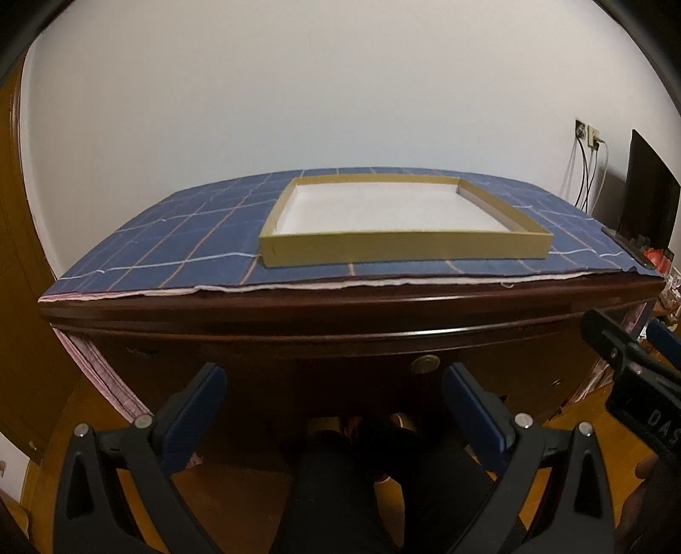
Input: Q: distance between the surface at column 303, row 259 and the drawer located at column 383, row 362?
Output: ~117 mm
Input: How far apart, point to point, are the shallow gold tray located at column 400, row 247 and the surface at column 253, row 506?
Output: 926 mm
Input: How far is the surface at column 141, row 193 to the surface at column 489, row 366?
Output: I'd say 1073 mm.
Input: what depth is the drawer located at column 383, row 362 at
Output: 231 mm, roughly.
Input: camera to the surface at column 489, row 366 distance pls
Output: Maybe 246 mm.
Input: Work out how far the surface at column 303, row 259 is from the camera's viewpoint.
Output: The camera is 217 mm from the surface at column 303, row 259.
Input: How far apart are the surface at column 384, row 235 and the surface at column 135, row 376 in real space, point to point?
Output: Just about 454 mm.
